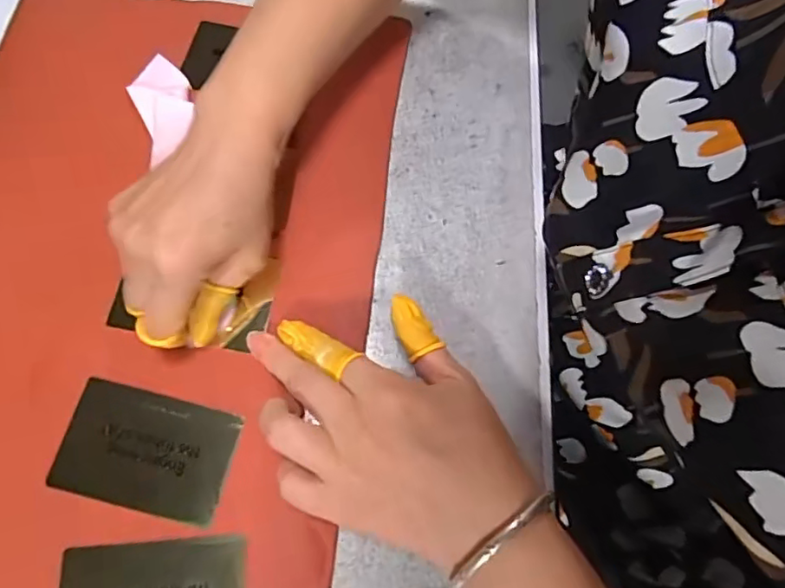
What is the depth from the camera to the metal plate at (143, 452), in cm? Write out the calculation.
Edges: (65, 431), (227, 476)
True span across the view: about 8.3 cm
Span in the image = sqrt((227 - 65)^2 + (476 - 431)^2) = 168 px
Focal length: about 570 px
Depth = focal length * true span / span in the image = 570 * 8.3 / 168 = 28.2 cm
